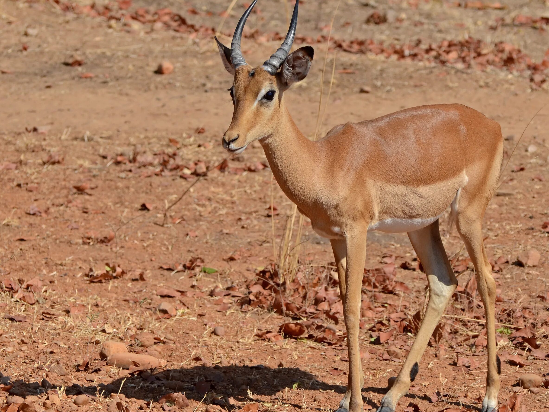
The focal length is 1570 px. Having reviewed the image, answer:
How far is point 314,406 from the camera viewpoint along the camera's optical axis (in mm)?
9863

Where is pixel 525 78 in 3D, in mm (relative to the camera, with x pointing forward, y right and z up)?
(23534, 3749, 1907)

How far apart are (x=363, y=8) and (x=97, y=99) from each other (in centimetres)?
989

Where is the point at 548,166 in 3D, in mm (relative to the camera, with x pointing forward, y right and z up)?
(18458, 3210, 460)

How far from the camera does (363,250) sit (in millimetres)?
9176

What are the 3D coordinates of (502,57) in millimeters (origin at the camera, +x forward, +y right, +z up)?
(25270, 3661, 2387)

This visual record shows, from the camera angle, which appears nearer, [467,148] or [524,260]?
[467,148]

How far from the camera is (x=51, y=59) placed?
79.5 ft

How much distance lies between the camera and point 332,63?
2332cm

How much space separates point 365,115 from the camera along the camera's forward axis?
807 inches

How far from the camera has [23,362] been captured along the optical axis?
10.2m

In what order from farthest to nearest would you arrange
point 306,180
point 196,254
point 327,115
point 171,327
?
point 327,115 > point 196,254 > point 171,327 > point 306,180

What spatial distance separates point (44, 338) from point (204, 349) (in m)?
1.16

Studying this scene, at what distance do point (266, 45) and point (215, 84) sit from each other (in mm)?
2408

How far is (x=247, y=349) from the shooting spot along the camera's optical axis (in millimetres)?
11493

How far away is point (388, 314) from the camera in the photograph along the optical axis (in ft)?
41.1

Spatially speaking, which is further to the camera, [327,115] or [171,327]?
[327,115]

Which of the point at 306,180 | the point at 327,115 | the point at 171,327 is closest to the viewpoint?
the point at 306,180

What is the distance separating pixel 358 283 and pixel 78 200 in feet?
24.9

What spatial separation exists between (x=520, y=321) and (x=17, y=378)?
425 centimetres

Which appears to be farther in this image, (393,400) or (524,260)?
(524,260)

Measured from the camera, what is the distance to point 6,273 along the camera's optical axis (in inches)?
506

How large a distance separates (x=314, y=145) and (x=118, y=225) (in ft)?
20.1
